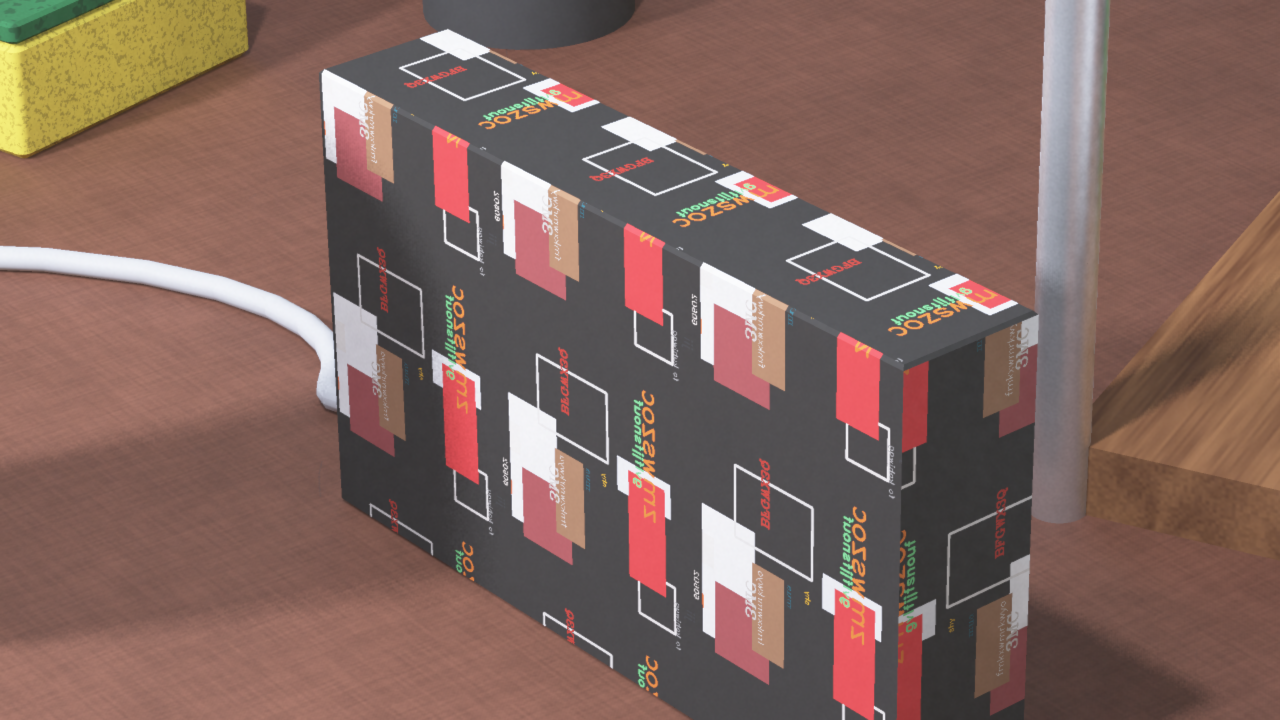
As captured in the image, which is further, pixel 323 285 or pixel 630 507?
pixel 323 285

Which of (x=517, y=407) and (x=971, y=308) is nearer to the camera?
(x=971, y=308)

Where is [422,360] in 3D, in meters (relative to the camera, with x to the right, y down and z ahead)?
(-0.046, 0.000, 0.846)

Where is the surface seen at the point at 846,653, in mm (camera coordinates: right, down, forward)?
(39, 55, 761)

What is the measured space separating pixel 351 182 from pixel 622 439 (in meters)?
0.092

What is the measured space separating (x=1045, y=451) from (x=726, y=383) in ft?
0.424

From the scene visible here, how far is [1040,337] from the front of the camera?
860 millimetres

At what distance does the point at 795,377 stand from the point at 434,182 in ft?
0.362

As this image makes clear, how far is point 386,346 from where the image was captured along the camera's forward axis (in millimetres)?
856

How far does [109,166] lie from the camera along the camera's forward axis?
1.049m

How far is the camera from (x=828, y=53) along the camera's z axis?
110.8 cm

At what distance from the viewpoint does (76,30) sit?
1053mm

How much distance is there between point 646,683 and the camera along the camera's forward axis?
0.818m

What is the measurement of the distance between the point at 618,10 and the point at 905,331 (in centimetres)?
40.4

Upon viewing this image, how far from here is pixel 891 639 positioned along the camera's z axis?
29.48 inches

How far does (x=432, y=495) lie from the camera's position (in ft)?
2.822

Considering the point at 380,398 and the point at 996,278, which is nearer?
the point at 380,398

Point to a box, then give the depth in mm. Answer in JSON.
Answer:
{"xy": [673, 401], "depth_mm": 780}
